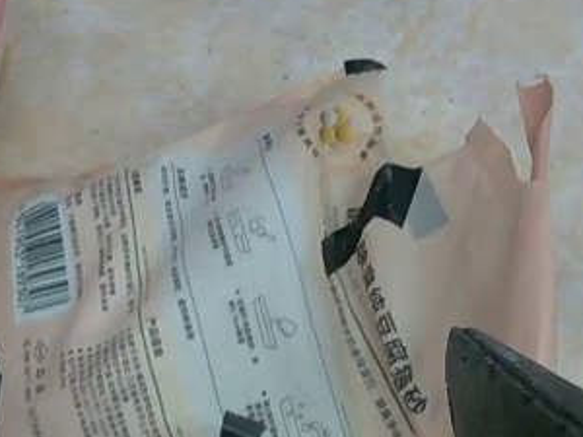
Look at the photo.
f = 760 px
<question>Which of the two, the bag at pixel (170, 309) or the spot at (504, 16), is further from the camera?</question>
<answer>The spot at (504, 16), I'd say.</answer>
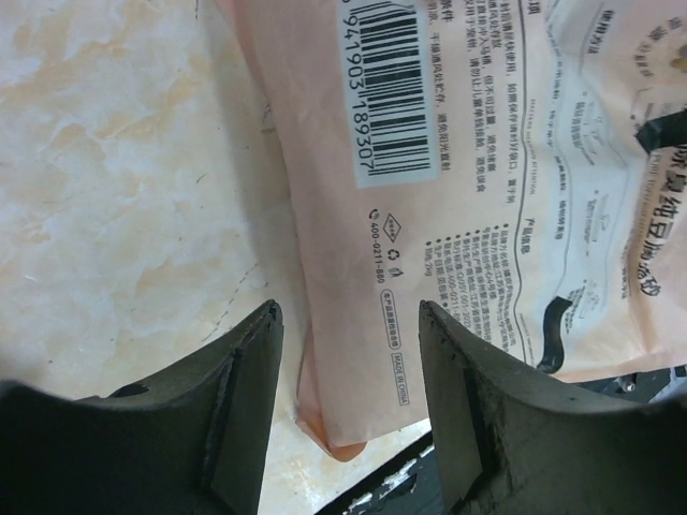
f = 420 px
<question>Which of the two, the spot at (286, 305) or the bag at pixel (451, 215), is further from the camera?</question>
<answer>The spot at (286, 305), I'd say.</answer>
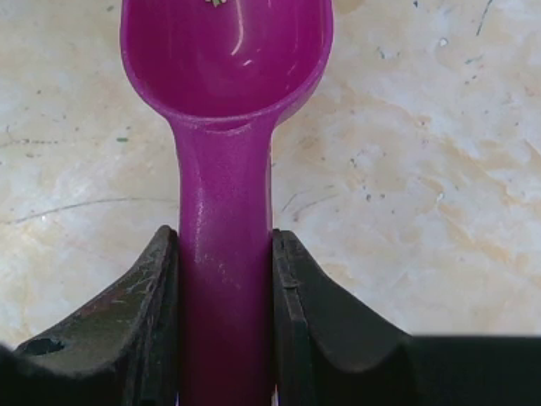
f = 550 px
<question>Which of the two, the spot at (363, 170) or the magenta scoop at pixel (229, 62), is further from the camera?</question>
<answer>The spot at (363, 170), I'd say.</answer>
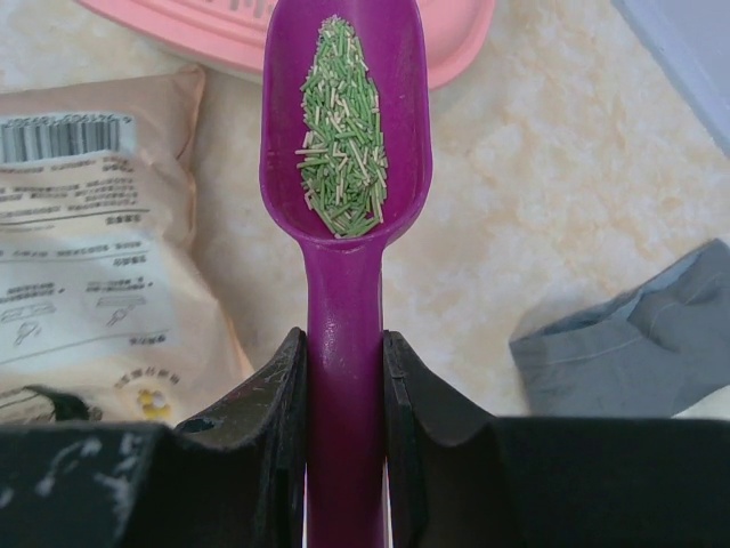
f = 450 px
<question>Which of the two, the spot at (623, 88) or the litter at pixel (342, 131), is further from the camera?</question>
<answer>The spot at (623, 88), I'd say.</answer>
